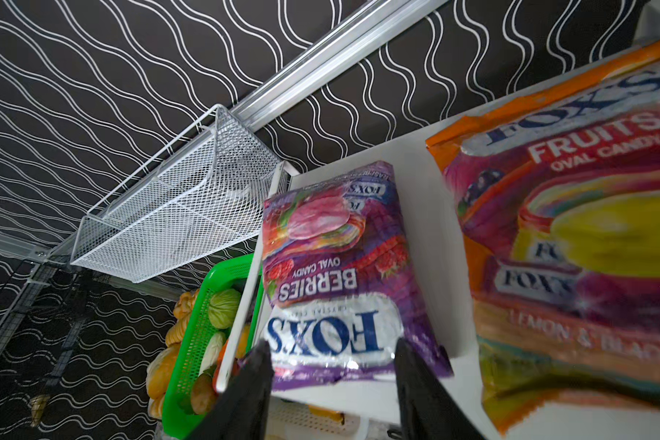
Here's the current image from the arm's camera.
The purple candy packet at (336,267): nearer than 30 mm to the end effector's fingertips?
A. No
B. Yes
A. No
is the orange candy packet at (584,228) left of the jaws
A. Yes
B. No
B. No
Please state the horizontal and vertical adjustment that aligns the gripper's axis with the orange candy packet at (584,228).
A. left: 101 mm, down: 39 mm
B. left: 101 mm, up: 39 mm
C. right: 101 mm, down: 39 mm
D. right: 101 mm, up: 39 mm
D. right: 101 mm, up: 39 mm
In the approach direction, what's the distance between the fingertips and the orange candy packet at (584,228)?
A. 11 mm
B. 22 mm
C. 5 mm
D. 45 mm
B. 22 mm
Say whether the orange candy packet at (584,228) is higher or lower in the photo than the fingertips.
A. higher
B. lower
A. higher
